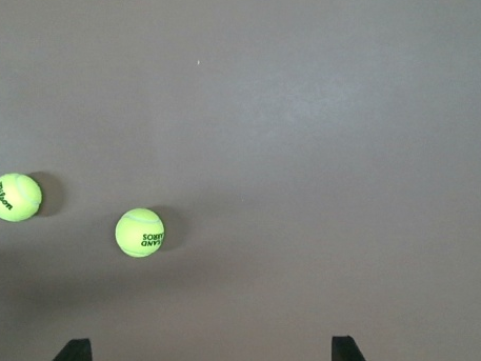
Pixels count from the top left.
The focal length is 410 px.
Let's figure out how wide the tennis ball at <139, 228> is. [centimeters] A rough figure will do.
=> ~7 centimeters
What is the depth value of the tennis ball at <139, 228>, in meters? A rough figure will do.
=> ~0.56 meters
